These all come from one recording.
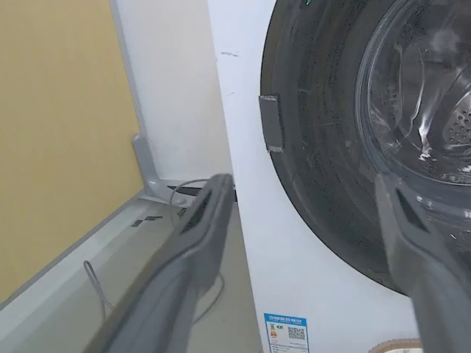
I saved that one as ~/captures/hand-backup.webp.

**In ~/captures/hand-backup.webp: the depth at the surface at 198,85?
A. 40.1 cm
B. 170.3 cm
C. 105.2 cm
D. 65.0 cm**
C

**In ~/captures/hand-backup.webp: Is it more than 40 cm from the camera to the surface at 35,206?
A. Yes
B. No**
A

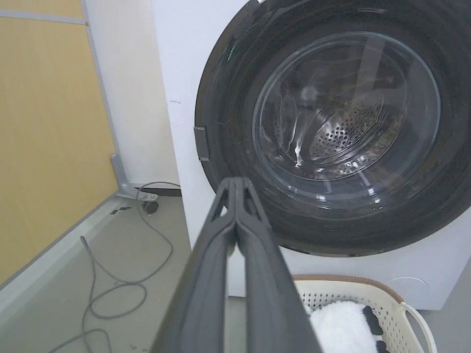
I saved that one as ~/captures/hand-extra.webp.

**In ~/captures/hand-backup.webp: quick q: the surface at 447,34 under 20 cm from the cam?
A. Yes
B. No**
B

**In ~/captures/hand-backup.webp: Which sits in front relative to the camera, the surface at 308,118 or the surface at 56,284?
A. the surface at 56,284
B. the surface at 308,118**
B

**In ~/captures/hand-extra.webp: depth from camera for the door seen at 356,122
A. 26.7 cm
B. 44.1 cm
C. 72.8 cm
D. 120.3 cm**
B

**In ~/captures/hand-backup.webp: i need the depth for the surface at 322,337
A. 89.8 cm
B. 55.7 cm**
B

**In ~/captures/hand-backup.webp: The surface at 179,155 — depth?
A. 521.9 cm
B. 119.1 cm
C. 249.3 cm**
B

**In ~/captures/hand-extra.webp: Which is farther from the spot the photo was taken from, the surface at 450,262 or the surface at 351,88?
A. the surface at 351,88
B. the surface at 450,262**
B

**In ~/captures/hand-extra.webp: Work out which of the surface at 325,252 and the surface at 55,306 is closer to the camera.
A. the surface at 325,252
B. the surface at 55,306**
A

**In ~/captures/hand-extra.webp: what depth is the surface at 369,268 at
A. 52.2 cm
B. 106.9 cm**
A

